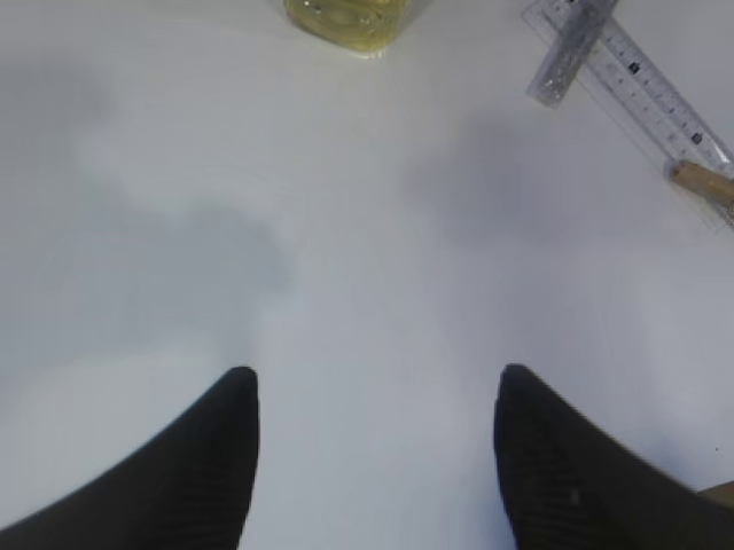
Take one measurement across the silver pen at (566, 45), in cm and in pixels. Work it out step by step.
Actual span ≈ 2.1 cm
Edge pixels: (554, 39), (588, 56)
Span in pixels = √((588 - 554)² + (56 - 39)²) = 38 px
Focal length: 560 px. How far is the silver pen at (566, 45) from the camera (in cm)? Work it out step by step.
Depth = focal length · actual span / span in pixels = 560 · 2.1 / 38 = 30.9 cm
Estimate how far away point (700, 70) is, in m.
0.324
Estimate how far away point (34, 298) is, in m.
0.269
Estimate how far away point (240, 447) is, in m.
0.103
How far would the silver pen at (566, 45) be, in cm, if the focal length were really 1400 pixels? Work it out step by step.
Depth = focal length · actual span / span in pixels = 1400 · 2.1 / 38 = 77.4 cm
